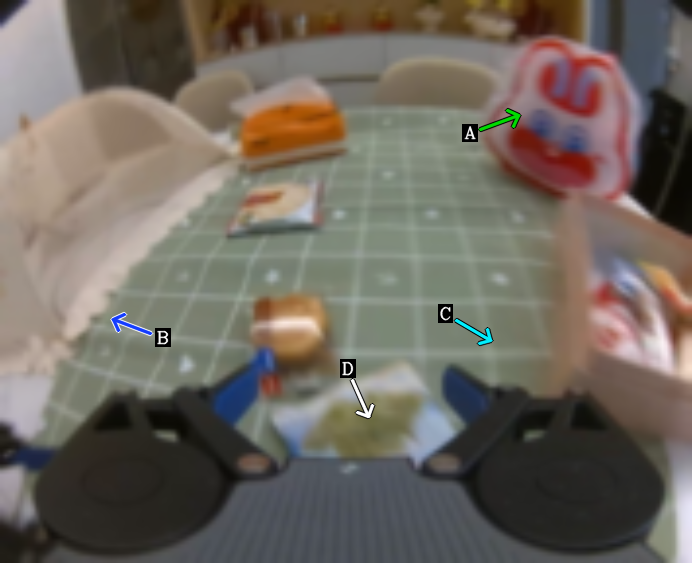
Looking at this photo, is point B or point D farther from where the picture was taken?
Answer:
Point B
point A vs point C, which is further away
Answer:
Point A
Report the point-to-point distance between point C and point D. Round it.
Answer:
11 cm
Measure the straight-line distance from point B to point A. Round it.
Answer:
52 cm
